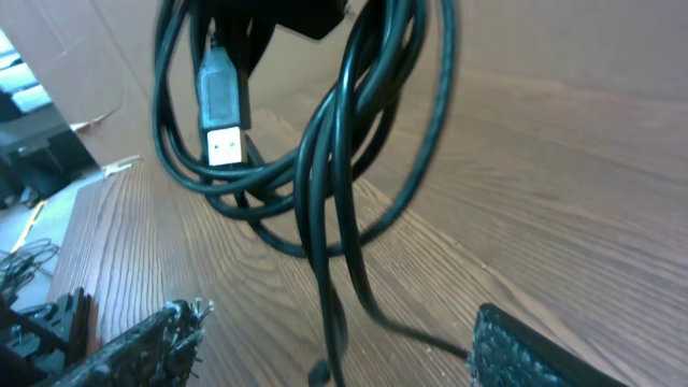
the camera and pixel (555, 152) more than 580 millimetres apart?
no
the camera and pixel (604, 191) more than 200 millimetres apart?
yes
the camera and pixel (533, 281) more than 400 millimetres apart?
no
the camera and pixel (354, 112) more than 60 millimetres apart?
yes
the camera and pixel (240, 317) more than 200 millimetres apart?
yes
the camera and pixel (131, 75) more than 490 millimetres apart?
yes
